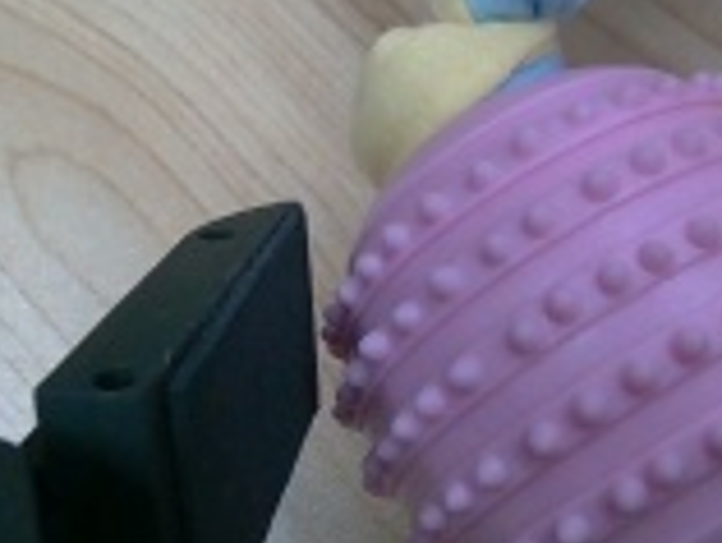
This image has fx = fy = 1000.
**Question:** Camera distance of the point at 655,352? Use centimeters. Answer in a sentence.
**Answer:** The z-distance from the camera to the point at 655,352 is 6.6 cm.

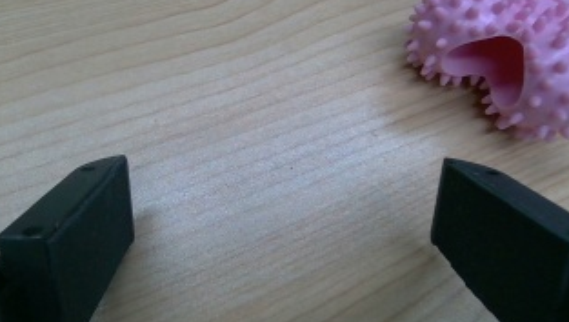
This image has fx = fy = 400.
**Question:** Camera distance of the point at 349,226? Use centimeters. Answer in a sentence.
**Answer:** The z-distance from the camera to the point at 349,226 is 11.1 cm.

